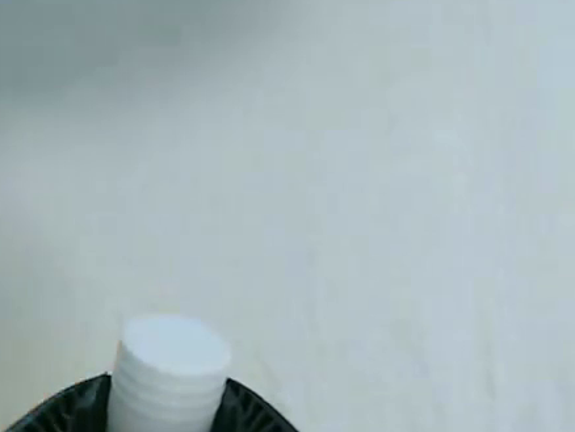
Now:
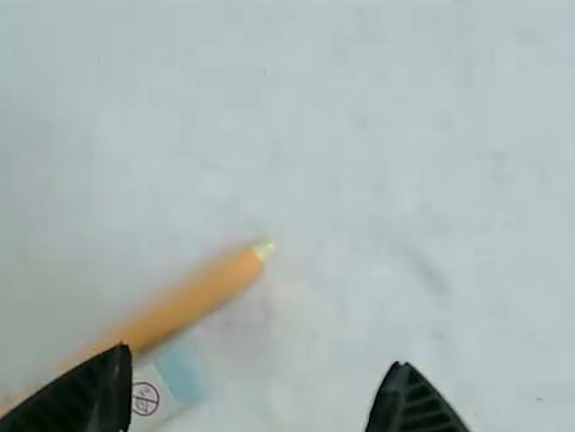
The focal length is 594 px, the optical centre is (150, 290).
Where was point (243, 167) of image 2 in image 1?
[165, 277]
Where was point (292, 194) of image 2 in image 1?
[190, 297]
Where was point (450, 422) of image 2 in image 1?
on the gripper
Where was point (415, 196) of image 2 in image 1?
[255, 308]
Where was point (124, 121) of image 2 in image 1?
[97, 239]
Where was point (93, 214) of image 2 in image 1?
[70, 292]
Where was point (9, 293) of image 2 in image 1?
[7, 335]
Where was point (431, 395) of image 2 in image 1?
on the gripper
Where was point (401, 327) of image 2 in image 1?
[241, 380]
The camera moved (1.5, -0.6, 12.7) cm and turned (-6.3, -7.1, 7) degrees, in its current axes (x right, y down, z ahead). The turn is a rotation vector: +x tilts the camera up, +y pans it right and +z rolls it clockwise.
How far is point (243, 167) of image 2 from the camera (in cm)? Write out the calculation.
In image 1: (165, 277)
Lens distortion: small
With the camera's turn undone = (165, 277) rotated by (6.3, 7.1, -7) degrees = (234, 204)
Shift in y = 204 - 167 = 37 px
Pixels from centre = 204 - 290 = -86 px
Depth = (focal length * move down - pixels from centre * move ahead) / shift = (594 * (-0.6) - (-86) * 12.7) / 37 = (-356.4 - (-1092.2)) / 37 = 735.8 / 37 = 19.9 cm
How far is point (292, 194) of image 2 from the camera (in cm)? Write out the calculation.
In image 1: (190, 297)
Lens distortion: small
With the camera's turn undone = (190, 297) rotated by (6.3, 7.1, -7) degrees = (262, 222)
Shift in x = 262 - 292 = -30 px
Pixels from centre = 262 - 150 = 112 px
Depth = (focal length * move right - pixels from centre * move ahead) / shift = (594 * 1.5 - 112 * 12.7) / (-30) = (891 - 1422.4) / (-30) = -531.4 / (-30) = 17.7 cm
